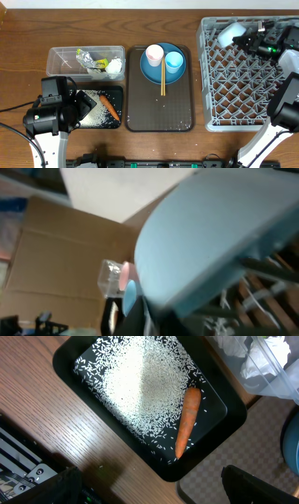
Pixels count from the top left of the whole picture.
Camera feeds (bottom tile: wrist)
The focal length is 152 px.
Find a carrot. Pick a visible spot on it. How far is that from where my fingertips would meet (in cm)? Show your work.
Where the fingertips would meet: pixel (149, 473), depth ≈ 9.5 cm
Carrot: pixel (187, 422), depth ≈ 26.0 cm
Forward = object depth − fingertip depth = 26.0 − 9.5 = 16.5 cm
Right of the fingertips ≈ 6.4 cm
Down from the fingertips ≈ -3.0 cm
Straight-line distance = √(forward² + right² + down²) = √(16.5² + 6.4² + (-3.0)²) = 18.0 cm
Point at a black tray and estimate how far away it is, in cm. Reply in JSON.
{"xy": [219, 406], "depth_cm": 28.7}
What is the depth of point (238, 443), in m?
0.307
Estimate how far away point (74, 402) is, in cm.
25.3
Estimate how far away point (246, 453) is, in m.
0.314
